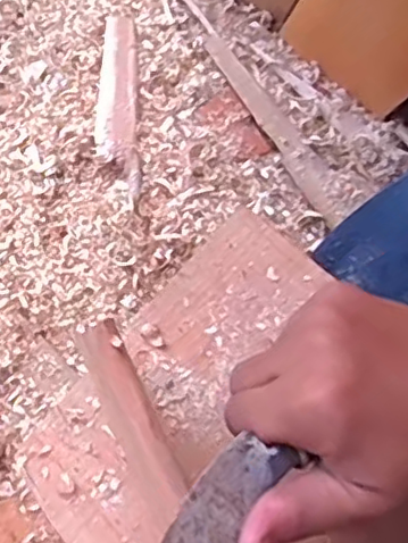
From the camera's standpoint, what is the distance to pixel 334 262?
1.450 ft

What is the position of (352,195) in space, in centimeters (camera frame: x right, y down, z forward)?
(11.9, -6.5, 57.2)

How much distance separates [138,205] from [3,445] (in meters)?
0.211

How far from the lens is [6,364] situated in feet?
1.741

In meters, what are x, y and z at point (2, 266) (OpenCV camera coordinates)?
(-0.164, -0.004, 0.539)

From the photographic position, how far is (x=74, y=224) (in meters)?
0.554

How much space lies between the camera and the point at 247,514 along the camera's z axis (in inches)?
10.55

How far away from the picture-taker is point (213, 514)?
26.4cm

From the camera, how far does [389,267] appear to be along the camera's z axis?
41.4 centimetres

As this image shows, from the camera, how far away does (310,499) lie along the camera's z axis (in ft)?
0.902

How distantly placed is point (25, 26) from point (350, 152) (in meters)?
0.308

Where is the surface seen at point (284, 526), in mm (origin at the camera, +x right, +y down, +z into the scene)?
(25, 85, 267)

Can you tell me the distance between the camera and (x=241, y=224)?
0.411m

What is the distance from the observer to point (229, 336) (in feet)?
1.297

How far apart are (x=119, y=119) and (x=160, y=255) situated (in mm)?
120

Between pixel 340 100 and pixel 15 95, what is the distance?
0.283 m
